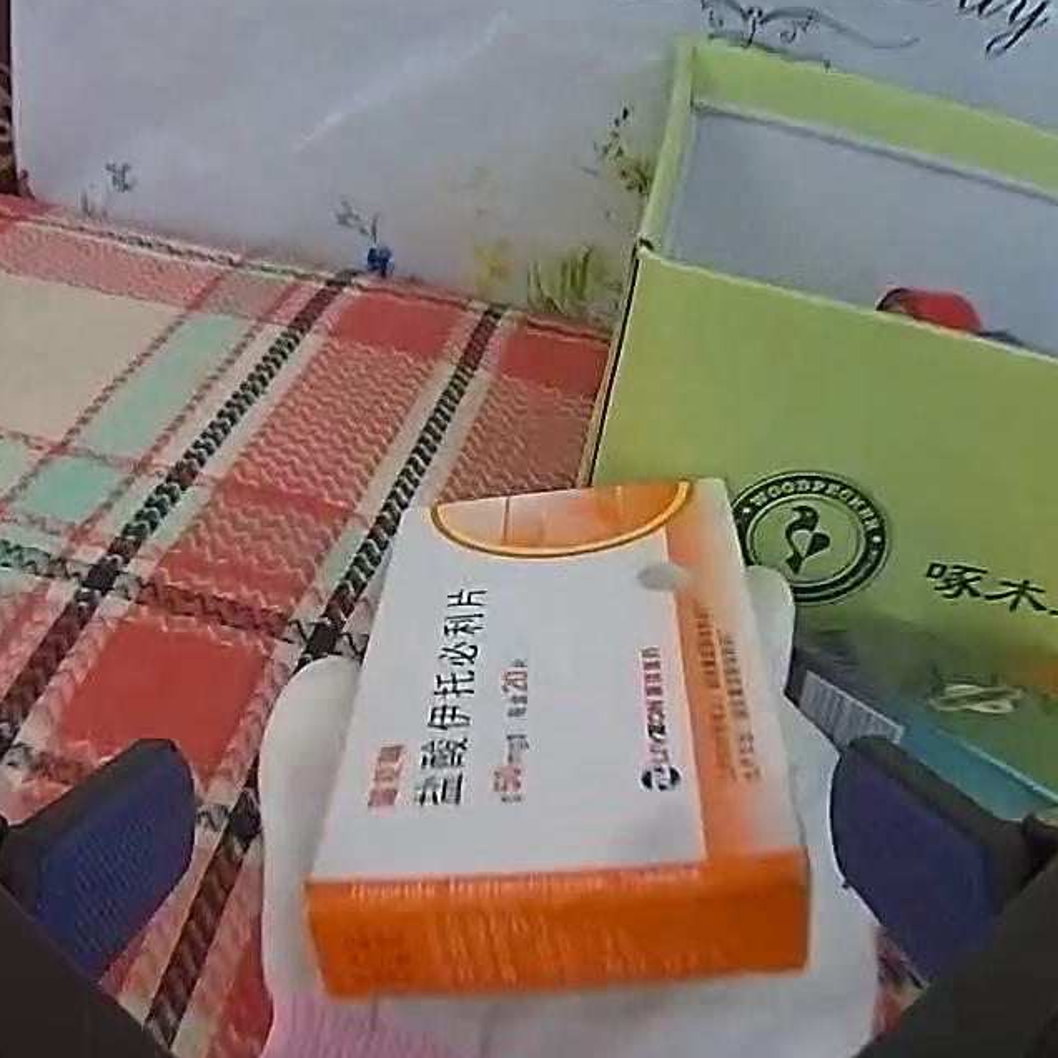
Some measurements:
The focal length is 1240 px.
**Does a 200 mm opening suffice to grasp the orange-and-white carton across its width? Return a boolean.**
True

